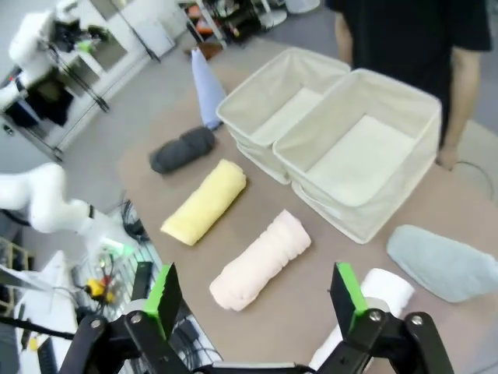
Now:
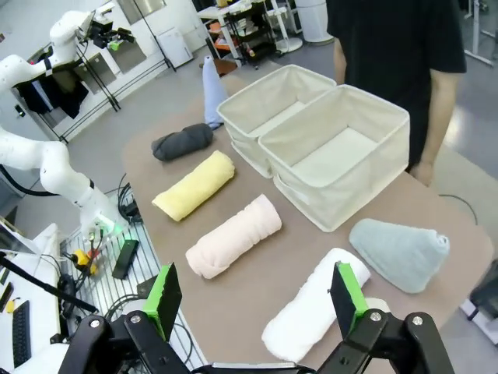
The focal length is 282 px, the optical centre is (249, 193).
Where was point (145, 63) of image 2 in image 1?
[127, 58]
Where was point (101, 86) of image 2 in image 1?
[86, 89]
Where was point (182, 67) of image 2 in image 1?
[166, 56]
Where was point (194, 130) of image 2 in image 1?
[194, 137]
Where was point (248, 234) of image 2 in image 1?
[277, 260]
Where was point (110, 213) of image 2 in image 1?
[117, 235]
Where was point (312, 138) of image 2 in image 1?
[329, 133]
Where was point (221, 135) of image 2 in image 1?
[223, 136]
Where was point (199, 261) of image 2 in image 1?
[226, 296]
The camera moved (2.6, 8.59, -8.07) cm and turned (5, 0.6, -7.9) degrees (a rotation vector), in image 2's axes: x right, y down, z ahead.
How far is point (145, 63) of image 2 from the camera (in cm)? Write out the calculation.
Same point in image 1: (127, 58)
Lens distortion: too large to triangulate
Estimated depth ≈ 386.0 cm
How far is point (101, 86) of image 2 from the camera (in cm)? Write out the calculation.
Same point in image 1: (86, 89)
Lens distortion: too large to triangulate
Estimated depth ≈ 368.6 cm
